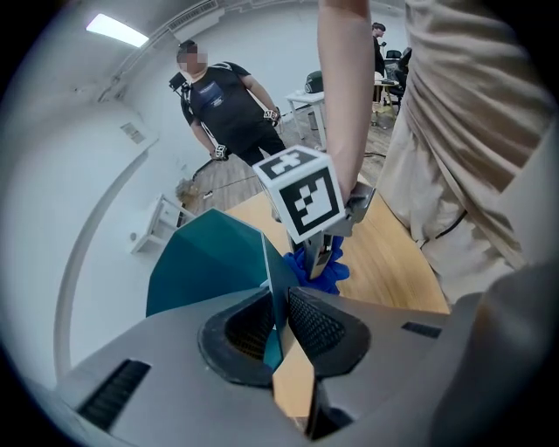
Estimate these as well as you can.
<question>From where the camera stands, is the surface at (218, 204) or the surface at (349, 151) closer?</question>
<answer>the surface at (349, 151)</answer>
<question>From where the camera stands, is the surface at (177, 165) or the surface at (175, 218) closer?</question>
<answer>the surface at (175, 218)</answer>
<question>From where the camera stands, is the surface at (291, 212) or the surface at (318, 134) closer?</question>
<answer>the surface at (291, 212)</answer>
